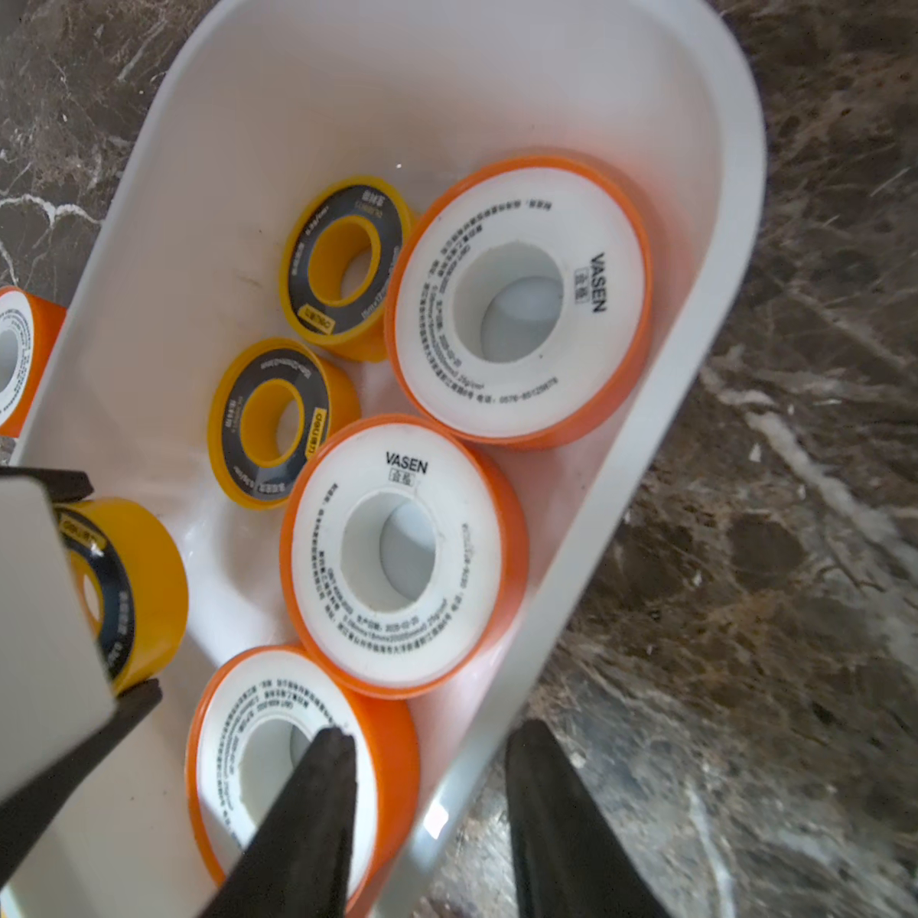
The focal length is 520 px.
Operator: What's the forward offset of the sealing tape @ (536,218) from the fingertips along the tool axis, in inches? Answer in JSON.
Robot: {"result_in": 3.3}
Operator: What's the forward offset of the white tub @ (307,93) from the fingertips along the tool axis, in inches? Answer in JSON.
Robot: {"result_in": 5.0}
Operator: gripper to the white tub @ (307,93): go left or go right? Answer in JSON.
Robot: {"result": "left"}
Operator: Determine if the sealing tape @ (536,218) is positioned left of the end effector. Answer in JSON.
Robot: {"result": false}
